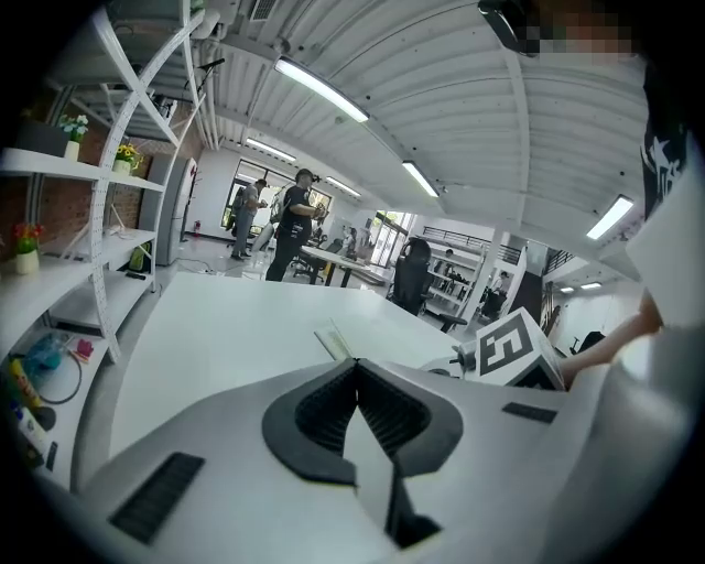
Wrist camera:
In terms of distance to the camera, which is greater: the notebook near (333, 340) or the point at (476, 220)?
The point at (476, 220)

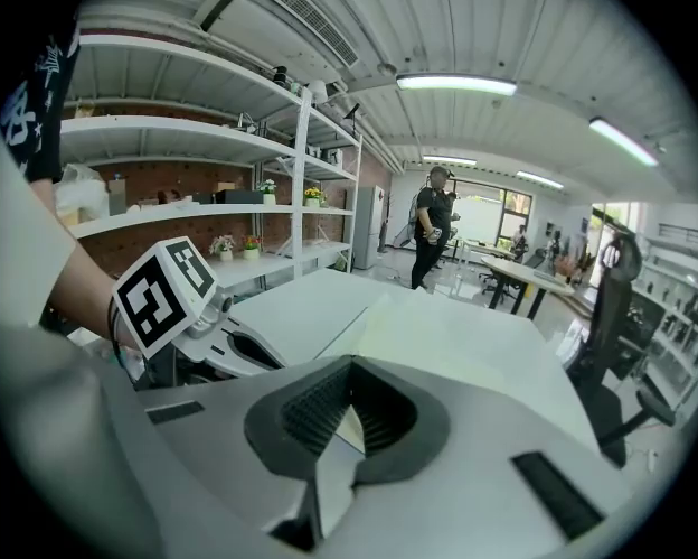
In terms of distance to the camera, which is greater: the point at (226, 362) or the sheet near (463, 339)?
The sheet near (463, 339)

